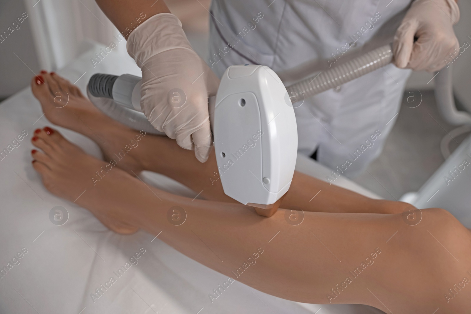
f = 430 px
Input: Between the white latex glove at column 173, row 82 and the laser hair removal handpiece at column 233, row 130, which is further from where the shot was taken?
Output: white latex glove
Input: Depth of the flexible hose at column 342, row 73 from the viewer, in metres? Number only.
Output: 0.535
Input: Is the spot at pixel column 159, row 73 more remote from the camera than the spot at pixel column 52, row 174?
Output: No.
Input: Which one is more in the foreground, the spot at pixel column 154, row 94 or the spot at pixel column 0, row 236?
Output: spot at pixel column 154, row 94
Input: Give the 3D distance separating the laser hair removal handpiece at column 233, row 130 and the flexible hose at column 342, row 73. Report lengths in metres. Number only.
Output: 0.216
